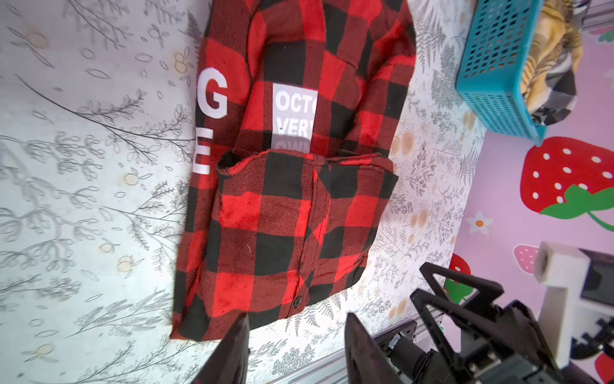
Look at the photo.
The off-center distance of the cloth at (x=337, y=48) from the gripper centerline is 1.9 inches to the right.
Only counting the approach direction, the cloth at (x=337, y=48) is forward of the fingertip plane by 9.0 inches.
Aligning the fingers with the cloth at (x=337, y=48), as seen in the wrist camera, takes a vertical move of 4.8 inches up.
